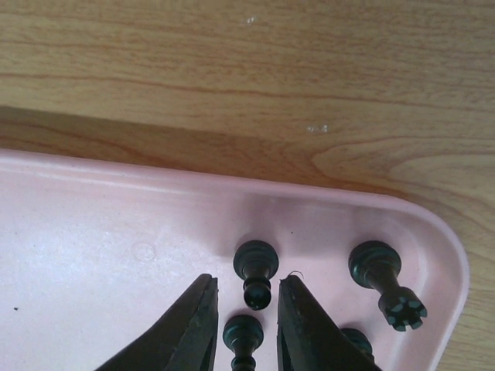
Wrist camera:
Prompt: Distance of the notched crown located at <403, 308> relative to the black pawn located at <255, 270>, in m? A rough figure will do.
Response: That's roughly 0.04 m.

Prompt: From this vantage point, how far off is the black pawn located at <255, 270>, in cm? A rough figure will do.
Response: Its depth is about 10 cm.

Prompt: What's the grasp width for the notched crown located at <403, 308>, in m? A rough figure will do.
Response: 0.01 m or so.

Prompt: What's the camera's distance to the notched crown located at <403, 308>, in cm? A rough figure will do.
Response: Somewhere near 8 cm.

